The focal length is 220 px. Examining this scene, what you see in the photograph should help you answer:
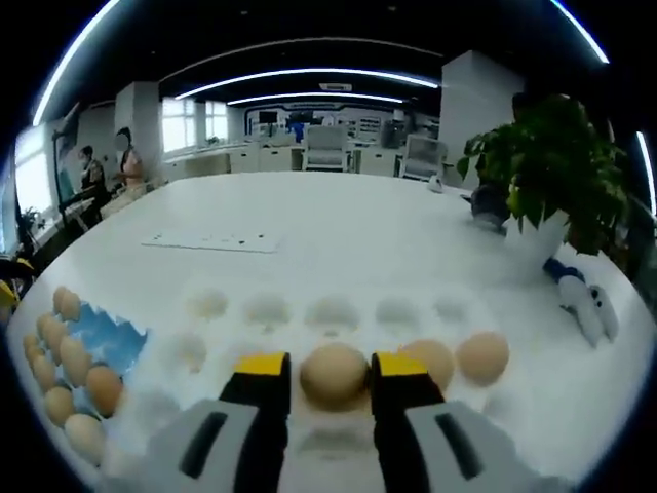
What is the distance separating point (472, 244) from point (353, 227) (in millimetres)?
228

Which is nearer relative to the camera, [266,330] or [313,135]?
[266,330]

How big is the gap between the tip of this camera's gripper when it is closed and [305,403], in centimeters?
4.7

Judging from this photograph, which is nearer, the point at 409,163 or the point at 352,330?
the point at 352,330

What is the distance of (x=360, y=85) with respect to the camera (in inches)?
186.96

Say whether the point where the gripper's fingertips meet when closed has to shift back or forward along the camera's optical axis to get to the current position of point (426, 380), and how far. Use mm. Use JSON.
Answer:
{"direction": "back", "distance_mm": 57}

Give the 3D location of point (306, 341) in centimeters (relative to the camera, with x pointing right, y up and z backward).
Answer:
(-2.0, -6.9, -16.1)

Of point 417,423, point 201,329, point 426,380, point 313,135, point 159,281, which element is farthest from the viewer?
point 313,135

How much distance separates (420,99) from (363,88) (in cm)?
167.9

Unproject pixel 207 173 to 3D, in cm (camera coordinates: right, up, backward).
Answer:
(-192.6, 126.8, -280.0)

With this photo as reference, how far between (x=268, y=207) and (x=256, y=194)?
0.12 meters

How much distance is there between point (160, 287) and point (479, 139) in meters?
0.64

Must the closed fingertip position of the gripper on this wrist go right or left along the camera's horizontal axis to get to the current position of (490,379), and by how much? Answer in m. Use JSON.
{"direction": "right", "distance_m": 0.094}

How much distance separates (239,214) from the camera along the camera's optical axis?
413 mm

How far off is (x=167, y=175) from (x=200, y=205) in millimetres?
2980

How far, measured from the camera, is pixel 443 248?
32.2cm

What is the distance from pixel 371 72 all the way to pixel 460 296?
17.129 feet

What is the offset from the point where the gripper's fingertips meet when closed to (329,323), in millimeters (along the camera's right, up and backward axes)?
(-13, -5, -56)

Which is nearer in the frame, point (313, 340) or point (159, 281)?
point (313, 340)

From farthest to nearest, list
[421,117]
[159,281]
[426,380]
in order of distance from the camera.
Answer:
[421,117], [159,281], [426,380]

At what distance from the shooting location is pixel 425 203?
0.52 m

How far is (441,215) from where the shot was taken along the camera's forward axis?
1.499 ft

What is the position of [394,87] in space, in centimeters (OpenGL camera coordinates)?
(179.2, 470.9, -456.5)

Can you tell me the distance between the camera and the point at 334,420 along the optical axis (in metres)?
0.09

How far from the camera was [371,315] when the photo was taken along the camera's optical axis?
0.19 meters

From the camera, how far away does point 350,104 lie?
17.315 feet

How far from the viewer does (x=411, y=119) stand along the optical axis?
510.7 centimetres
